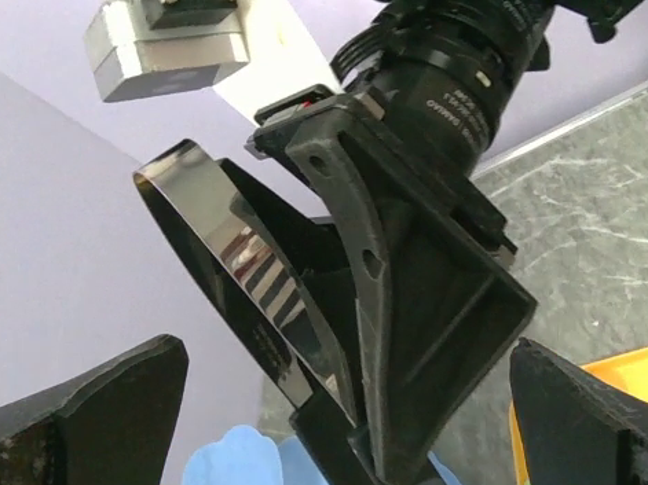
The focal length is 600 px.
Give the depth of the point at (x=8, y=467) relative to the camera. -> Its depth is about 7.9 cm.
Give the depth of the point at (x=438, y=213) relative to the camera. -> Its depth is about 18.0 cm.
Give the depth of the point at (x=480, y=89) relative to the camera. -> Its depth is about 21.9 cm.
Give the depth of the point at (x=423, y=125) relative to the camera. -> Its depth is about 20.8 cm.
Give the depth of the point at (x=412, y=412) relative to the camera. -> Its depth is about 19.3 cm.
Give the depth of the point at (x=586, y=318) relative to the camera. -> Its depth is about 57.8 cm.
